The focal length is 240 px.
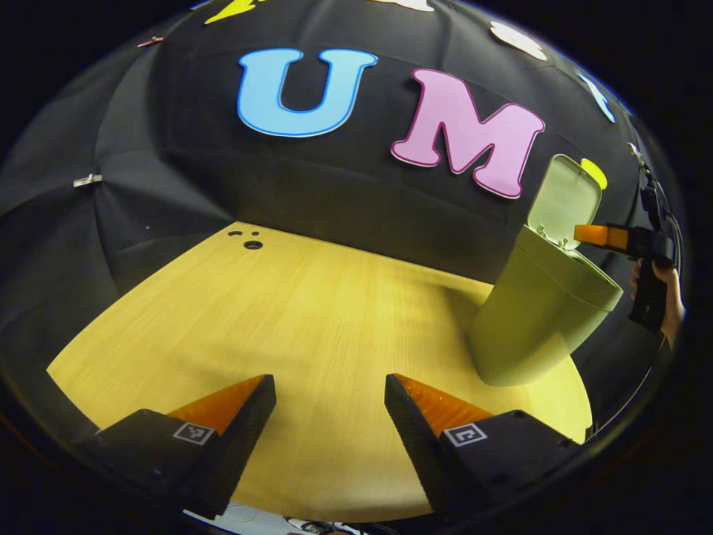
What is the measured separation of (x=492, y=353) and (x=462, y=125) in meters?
0.55

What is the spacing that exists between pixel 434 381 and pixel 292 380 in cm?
23.5

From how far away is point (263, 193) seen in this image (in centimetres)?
59.6

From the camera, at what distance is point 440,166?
0.50m

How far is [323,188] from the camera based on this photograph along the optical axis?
1.892ft

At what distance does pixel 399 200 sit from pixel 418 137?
19.4 cm

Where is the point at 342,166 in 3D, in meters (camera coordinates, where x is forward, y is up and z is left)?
(0.530, 0.280, 0.029)

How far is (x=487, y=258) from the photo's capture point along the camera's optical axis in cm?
64.0

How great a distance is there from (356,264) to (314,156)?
34.6 centimetres

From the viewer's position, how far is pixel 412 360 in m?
0.39

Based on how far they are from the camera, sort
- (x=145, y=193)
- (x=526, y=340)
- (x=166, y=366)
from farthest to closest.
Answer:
(x=145, y=193) > (x=526, y=340) > (x=166, y=366)

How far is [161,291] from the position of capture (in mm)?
360

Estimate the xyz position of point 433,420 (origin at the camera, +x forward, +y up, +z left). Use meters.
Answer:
(0.088, -0.082, -0.040)

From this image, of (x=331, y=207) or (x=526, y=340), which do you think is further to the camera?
(x=331, y=207)

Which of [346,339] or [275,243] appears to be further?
[275,243]

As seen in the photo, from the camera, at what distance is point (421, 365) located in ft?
1.25

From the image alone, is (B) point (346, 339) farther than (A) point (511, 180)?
No

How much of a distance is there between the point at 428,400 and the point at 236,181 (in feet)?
2.27

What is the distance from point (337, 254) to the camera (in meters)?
0.69

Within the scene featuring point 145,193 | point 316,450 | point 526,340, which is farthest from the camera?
point 145,193

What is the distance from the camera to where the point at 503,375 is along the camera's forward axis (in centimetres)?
32.9

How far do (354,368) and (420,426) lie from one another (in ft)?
0.93

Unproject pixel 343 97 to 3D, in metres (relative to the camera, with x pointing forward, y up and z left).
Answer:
(0.406, 0.435, 0.014)
